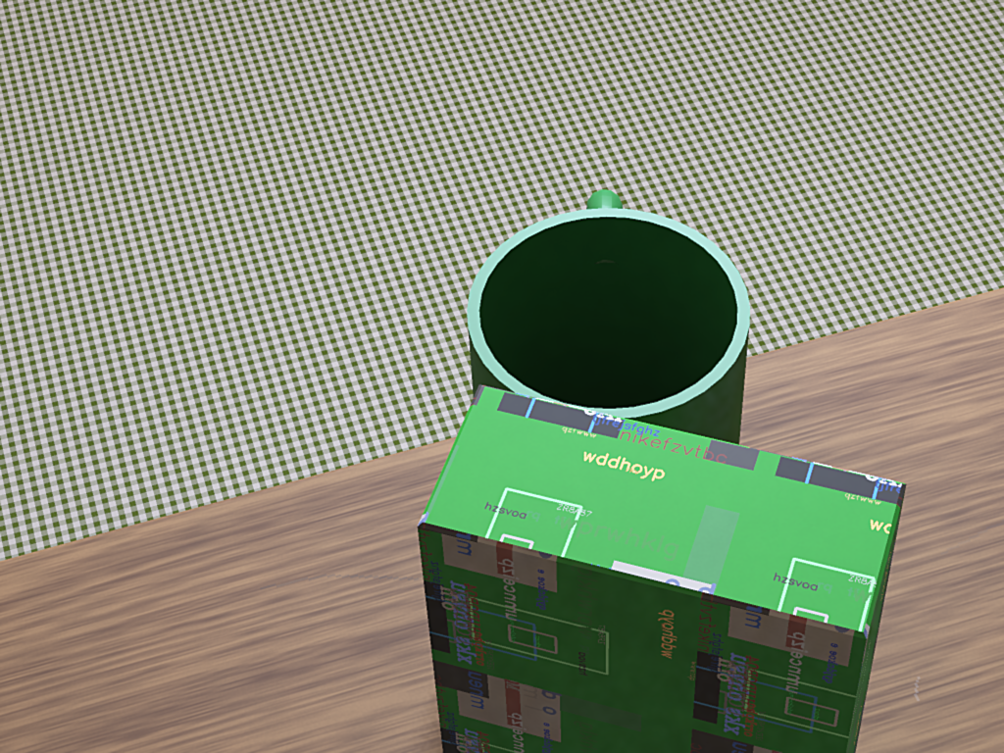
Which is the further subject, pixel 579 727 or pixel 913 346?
pixel 913 346

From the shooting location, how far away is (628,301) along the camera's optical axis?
0.548m

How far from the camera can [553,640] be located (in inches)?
15.67

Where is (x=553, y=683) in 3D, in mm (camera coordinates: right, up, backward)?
(10, -61, -410)

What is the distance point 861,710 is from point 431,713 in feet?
0.509

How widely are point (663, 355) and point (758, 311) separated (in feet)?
3.272

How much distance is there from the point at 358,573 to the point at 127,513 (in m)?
0.889

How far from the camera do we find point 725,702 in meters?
0.395

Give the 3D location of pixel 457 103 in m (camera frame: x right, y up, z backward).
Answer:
(-0.037, 0.226, -1.704)

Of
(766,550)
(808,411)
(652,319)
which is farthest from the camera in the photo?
(808,411)

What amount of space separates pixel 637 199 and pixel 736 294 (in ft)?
3.696

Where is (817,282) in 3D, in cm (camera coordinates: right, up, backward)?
(23.9, 7.1, -156.1)

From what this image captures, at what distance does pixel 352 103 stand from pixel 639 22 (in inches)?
10.19

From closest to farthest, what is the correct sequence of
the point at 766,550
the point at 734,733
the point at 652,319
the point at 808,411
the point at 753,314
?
the point at 766,550
the point at 734,733
the point at 652,319
the point at 808,411
the point at 753,314

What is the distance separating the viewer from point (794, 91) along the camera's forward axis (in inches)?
66.89

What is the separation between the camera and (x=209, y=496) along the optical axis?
1.451 m

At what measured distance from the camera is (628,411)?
48.4cm

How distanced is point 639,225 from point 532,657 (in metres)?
0.155

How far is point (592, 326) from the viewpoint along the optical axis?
557mm

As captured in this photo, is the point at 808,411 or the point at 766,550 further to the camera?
the point at 808,411

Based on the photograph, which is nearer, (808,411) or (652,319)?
(652,319)

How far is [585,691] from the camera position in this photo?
0.408m

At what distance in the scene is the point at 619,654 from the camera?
0.394m
